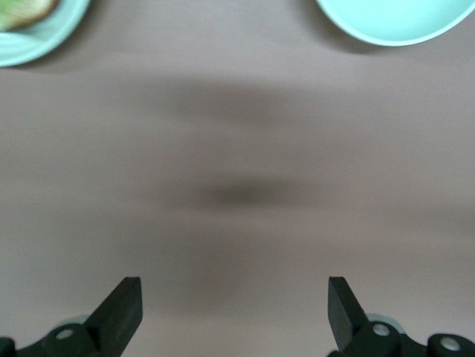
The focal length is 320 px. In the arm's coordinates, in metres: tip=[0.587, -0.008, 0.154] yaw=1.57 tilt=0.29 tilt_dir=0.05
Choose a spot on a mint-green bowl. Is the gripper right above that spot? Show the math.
Mint-green bowl: pixel (390, 4)
Going straight down, the gripper lands at: (242, 166)
Offset right in the image ≈ 0.123 m
Offset up in the image ≈ 0.142 m
Image right, in the arm's axes = (cos(yaw), sin(yaw)) = (cos(1.57), sin(1.57)) = (0.001, 1.000)
Image up, in the arm's axes = (-sin(yaw), cos(yaw)) = (-1.000, 0.001)
Move = offset right * image right + offset up * image up = 0.123 * (0.001, 1.000) + 0.142 * (-1.000, 0.001) = (-0.142, 0.123) m
New position = tip + move = (0.587, -0.008) + (-0.142, 0.123) = (0.445, 0.115) m
Length of the move = sqrt((-0.142)^2 + 0.123^2) = 0.188 m
Lined up (within 0.02 m)? 0.188 >= 0.02, so no
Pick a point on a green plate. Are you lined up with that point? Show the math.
Green plate: pixel (17, 47)
Going straight down, the gripper lands at: (242, 166)
Offset right in the image ≈ -0.184 m
Offset up in the image ≈ 0.115 m
Image right, in the arm's axes = (cos(yaw), sin(yaw)) = (cos(1.57), sin(1.57)) = (0.001, 1.000)
Image up, in the arm's axes = (-sin(yaw), cos(yaw)) = (-1.000, 0.001)
Move = offset right * image right + offset up * image up = -0.184 * (0.001, 1.000) + 0.115 * (-1.000, 0.001) = (-0.115, -0.184) m
New position = tip + move = (0.587, -0.008) + (-0.115, -0.184) = (0.472, -0.192) m
Length of the move = sqrt((-0.115)^2 + (-0.184)^2) = 0.217 m
Lined up (within 0.02 m)? 0.217 >= 0.02, so no
